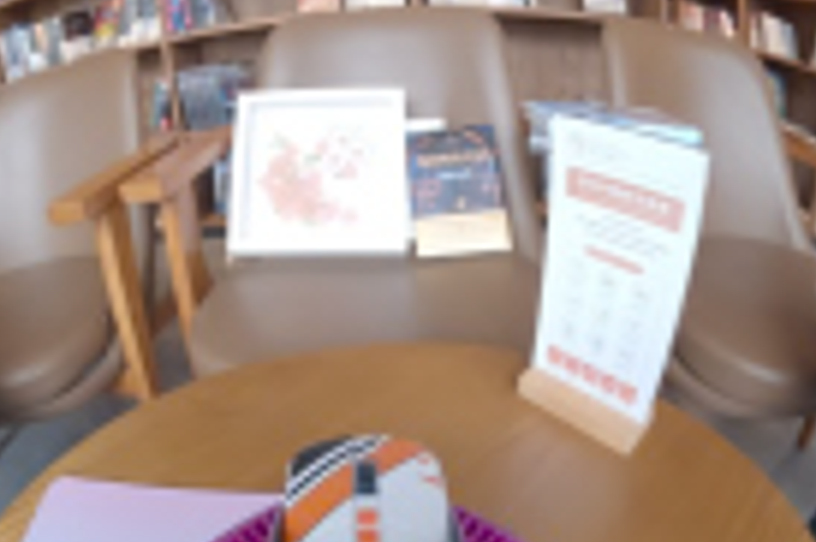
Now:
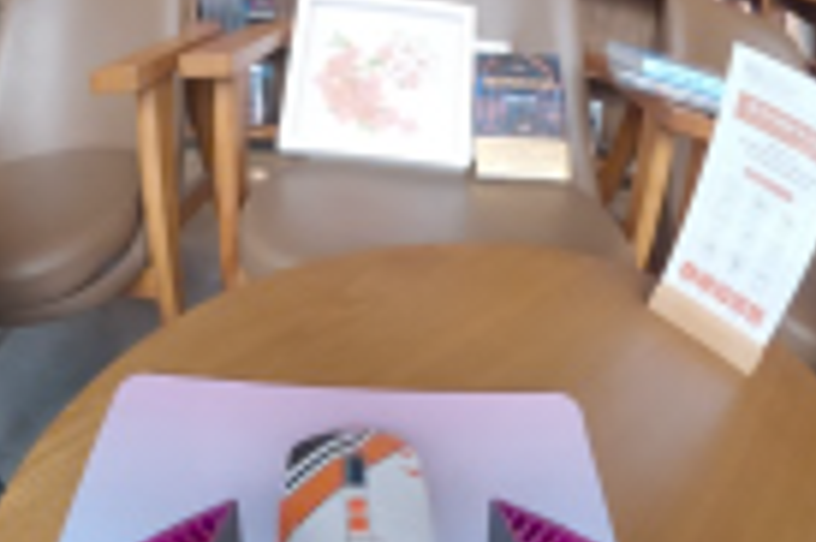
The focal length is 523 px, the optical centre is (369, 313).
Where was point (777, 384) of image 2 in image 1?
[660, 462]
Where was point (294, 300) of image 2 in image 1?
[185, 414]
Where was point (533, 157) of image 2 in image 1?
[472, 231]
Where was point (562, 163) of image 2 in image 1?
[502, 233]
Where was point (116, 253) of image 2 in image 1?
[94, 358]
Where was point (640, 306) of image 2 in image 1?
[509, 394]
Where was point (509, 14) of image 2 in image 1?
[441, 88]
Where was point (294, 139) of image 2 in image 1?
[244, 242]
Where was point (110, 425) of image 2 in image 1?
[41, 516]
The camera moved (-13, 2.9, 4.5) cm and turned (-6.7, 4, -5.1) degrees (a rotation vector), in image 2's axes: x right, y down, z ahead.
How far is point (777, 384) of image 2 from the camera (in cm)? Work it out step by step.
In image 1: (660, 462)
Lens distortion: too large to triangulate
Depth ≈ 30.2 cm
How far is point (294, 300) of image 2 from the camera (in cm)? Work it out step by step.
In image 1: (185, 414)
Lens distortion: too large to triangulate
Depth ≈ 34.7 cm
